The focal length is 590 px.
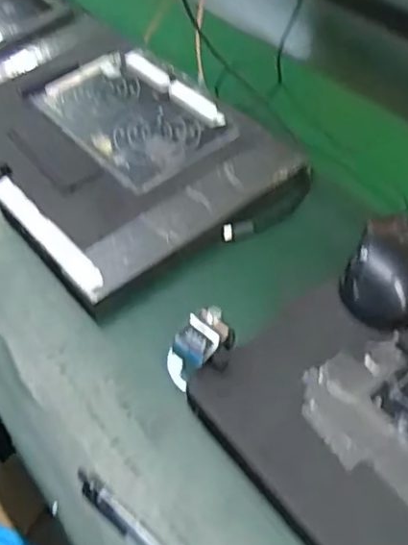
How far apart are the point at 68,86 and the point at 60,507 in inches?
17.42

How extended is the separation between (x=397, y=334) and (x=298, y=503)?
14.6 cm

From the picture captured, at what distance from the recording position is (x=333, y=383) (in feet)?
1.47

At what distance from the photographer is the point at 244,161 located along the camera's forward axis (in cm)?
57.9

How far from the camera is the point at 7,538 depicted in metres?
0.59

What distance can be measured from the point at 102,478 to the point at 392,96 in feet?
2.13

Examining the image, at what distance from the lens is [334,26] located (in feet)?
2.81

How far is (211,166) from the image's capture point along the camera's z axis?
0.57 metres

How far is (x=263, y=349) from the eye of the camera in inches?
17.99

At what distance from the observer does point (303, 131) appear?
0.63 m

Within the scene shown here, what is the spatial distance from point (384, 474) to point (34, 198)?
376 millimetres

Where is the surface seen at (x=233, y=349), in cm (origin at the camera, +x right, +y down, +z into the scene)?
(2.0, 5.6, 45.5)

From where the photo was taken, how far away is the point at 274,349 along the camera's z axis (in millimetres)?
458

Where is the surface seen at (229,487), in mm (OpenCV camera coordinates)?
(16, 146, 426)

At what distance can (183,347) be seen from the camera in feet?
1.48

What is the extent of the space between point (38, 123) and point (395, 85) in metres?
0.50

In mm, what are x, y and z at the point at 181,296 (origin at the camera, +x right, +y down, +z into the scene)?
(-21, 20, 528)
